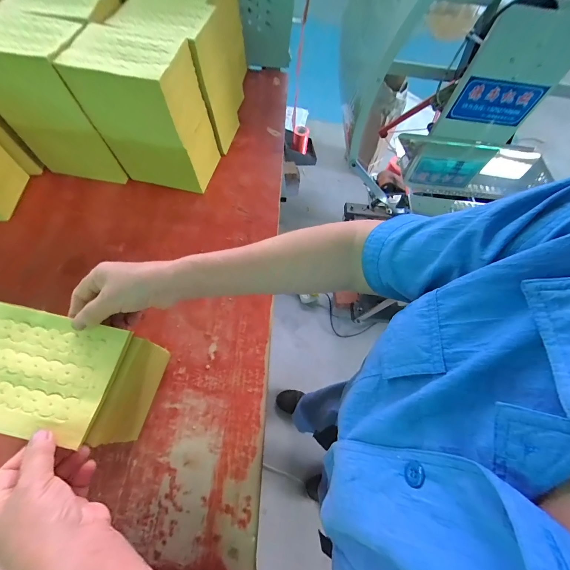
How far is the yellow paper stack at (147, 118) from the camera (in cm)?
51.3
